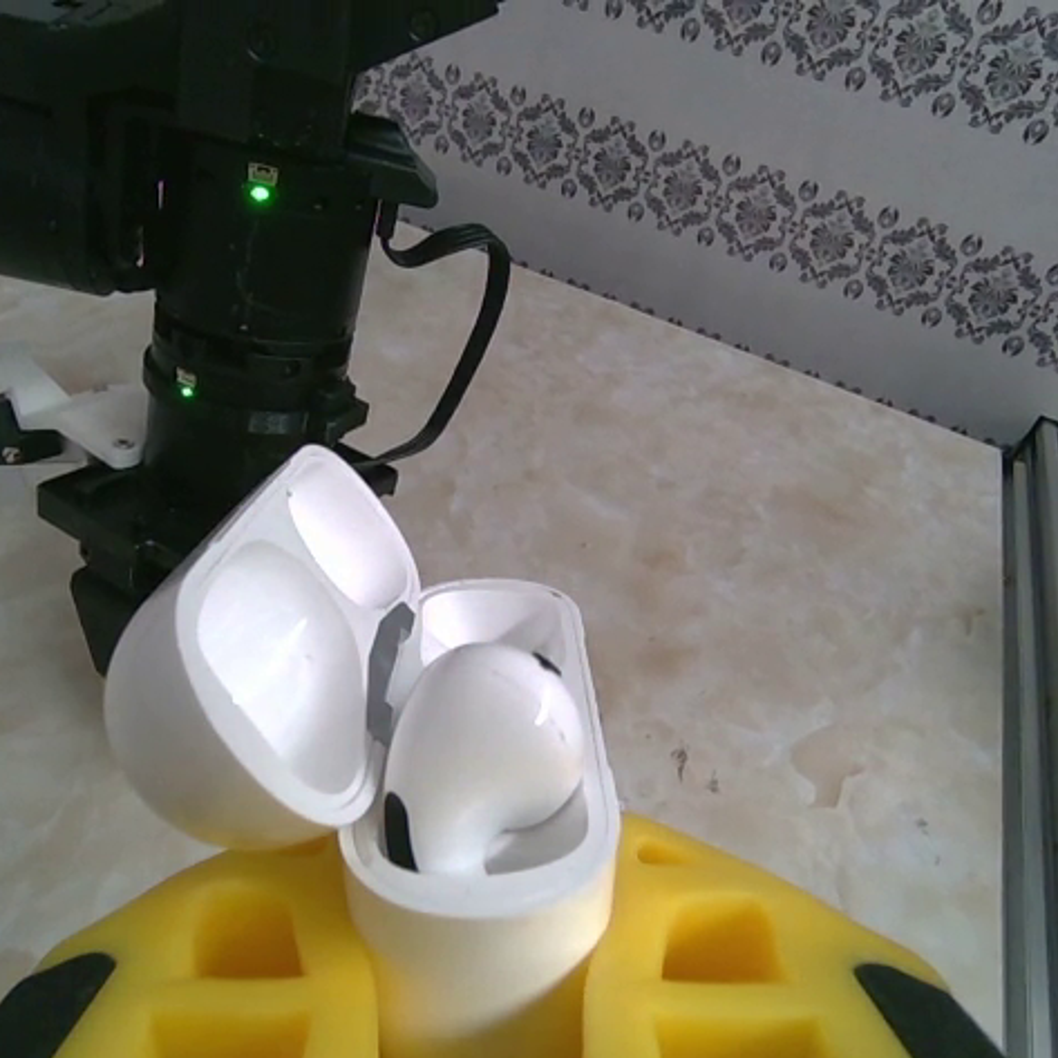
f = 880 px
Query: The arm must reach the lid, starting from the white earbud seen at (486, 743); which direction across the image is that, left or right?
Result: left
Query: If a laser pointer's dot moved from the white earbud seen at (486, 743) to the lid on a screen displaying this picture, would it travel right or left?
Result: left
